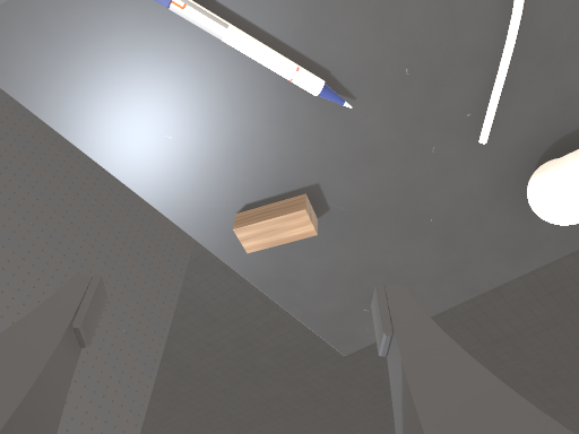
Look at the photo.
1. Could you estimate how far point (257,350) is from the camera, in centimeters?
151.2 cm.
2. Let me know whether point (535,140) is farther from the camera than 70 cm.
No.
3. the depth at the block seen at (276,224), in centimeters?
37.1 cm.
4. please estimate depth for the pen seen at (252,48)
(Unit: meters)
0.296 m.
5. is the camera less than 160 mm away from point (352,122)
No.
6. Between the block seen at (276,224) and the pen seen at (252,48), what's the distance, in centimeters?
13.0 cm.
